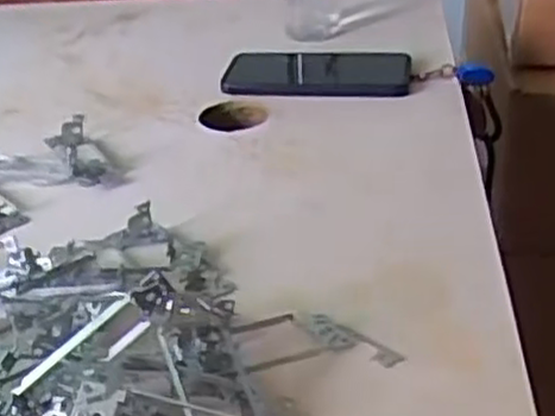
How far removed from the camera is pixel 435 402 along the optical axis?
0.412 m

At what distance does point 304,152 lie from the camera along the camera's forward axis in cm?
62.6

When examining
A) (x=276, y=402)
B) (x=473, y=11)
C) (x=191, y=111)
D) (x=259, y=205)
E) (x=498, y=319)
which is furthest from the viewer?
(x=473, y=11)

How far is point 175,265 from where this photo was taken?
1.652 ft

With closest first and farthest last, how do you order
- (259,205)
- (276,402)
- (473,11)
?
(276,402)
(259,205)
(473,11)

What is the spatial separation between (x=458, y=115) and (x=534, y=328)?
39.9 centimetres

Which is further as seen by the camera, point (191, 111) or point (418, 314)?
point (191, 111)

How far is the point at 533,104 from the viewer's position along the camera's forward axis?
0.864 metres

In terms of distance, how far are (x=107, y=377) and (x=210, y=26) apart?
1.799 ft

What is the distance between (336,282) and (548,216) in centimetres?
50.1

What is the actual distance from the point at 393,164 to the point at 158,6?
406 mm

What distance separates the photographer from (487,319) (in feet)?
1.501

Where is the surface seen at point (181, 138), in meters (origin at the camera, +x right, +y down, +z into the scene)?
(-0.078, -0.056, 0.660)

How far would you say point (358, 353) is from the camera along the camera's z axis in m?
0.440

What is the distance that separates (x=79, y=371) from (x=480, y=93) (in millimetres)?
461

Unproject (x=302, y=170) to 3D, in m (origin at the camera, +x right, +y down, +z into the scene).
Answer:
(0.018, -0.027, 0.604)

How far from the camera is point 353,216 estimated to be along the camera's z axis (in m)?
0.548

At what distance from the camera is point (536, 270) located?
37.43 inches

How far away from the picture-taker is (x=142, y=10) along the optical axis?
891 millimetres

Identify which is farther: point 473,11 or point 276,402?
point 473,11

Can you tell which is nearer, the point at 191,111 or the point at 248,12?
the point at 191,111

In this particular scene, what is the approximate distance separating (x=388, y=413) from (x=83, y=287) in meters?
0.177

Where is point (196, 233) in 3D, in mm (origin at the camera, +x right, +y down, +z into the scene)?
(-53, 17, 536)
